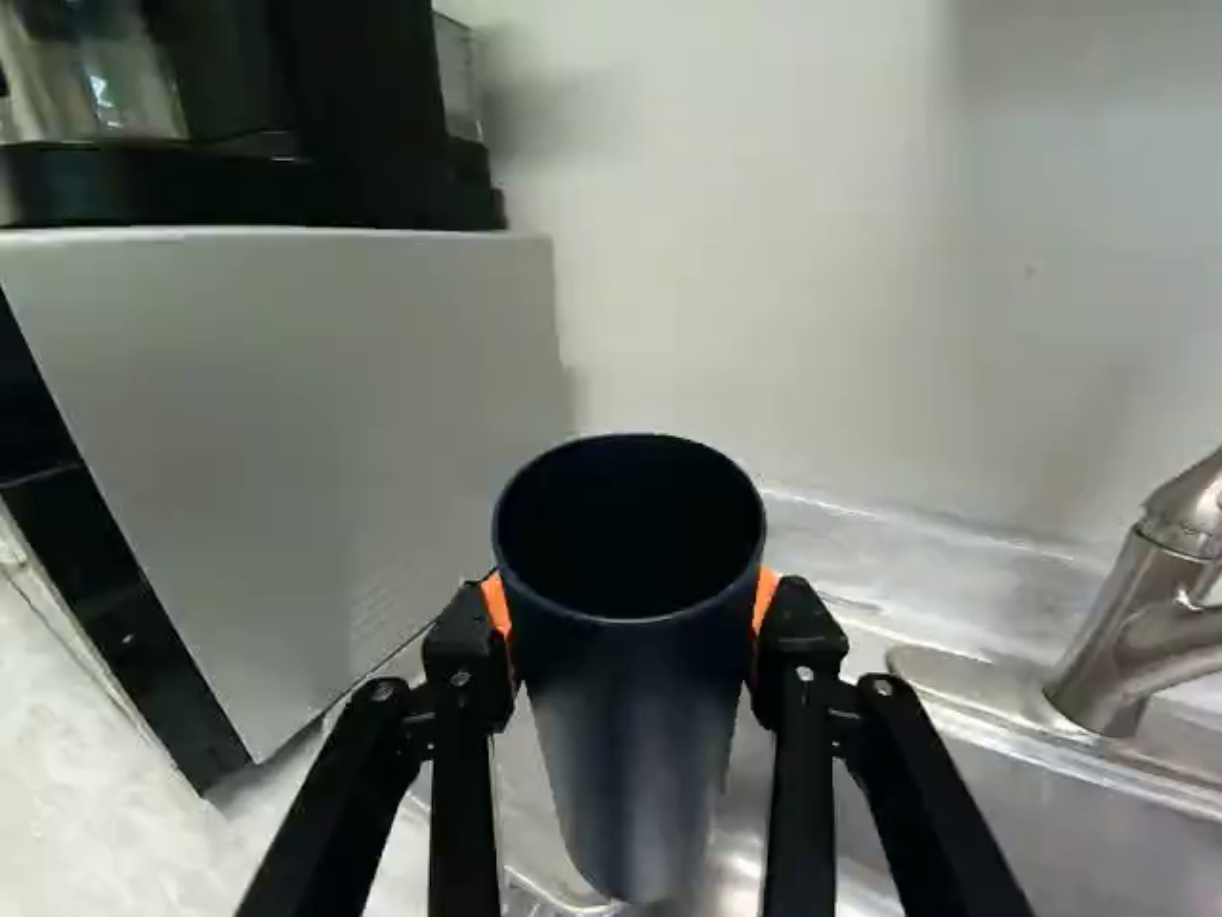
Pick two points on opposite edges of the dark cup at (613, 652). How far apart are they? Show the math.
True size ≈ 16.4 cm
Edges: (587, 878), (640, 434)
Size in the image = √((640 − 587)² + (878 − 434)²) = 447 px
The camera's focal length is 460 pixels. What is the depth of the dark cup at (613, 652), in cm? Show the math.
Depth = focal length × true size / size in the image = 460 × 16.4 / 447 = 16.9 cm
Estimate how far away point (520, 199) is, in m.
0.49
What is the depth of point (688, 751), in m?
0.12
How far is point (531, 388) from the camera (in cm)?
43.6
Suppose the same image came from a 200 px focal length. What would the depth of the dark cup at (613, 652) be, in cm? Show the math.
Depth = focal length × true size / size in the image = 200 × 16.4 / 447 = 7.3 cm
